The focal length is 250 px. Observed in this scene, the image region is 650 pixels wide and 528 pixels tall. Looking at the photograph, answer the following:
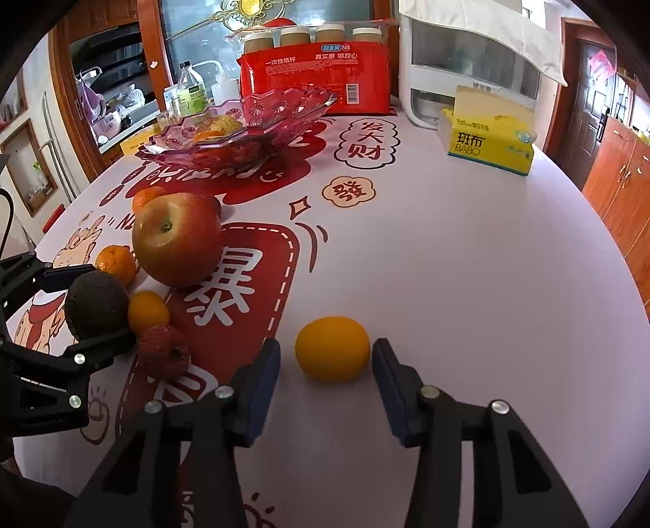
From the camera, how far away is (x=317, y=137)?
320mm

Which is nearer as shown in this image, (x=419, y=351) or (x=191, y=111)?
(x=419, y=351)

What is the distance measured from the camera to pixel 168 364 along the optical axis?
107mm

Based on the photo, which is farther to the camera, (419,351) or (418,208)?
(418,208)

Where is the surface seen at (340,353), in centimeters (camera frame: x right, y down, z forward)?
(0.6, 3.2, 10.3)

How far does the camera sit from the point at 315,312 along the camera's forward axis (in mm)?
146

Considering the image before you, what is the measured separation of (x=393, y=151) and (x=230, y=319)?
0.899 ft

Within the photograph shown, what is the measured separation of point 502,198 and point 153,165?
562 mm

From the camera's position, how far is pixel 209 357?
130 millimetres

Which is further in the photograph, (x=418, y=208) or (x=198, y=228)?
(x=418, y=208)

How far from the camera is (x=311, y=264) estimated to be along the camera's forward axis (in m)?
0.169

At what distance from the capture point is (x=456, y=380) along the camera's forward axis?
0.370 feet

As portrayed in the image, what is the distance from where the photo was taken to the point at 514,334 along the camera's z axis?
12.3 cm

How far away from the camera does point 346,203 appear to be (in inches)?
8.26

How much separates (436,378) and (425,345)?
0.066 feet

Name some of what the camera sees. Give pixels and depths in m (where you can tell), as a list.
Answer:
- lone orange [332,348]: 0.103 m
- yellow tissue box [488,142]: 0.237 m
- white appliance [467,61]

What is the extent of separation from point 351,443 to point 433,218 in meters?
0.179

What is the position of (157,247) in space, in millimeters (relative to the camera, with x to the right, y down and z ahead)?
(-105, -20, 128)
